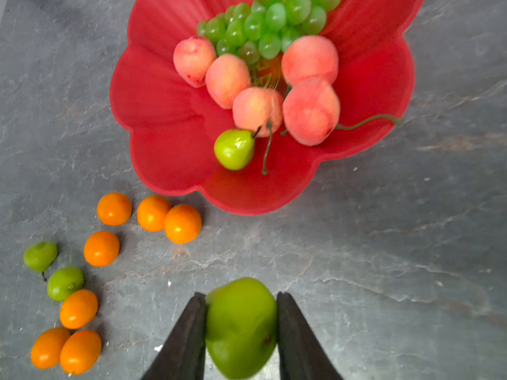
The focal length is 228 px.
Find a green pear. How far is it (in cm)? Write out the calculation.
Position in the image: (241, 328)
Edge pixels: (205, 327), (276, 330)
Span in pixels = √((276 - 205)² + (330 - 327)²) = 71 px
Physical span ≈ 2.6 cm
Distance = focal length × physical span / span in pixels = 228 × 2.6 / 71 = 8.3 cm
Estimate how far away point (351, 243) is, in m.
0.17
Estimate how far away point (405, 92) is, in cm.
13.1
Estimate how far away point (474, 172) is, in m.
0.15
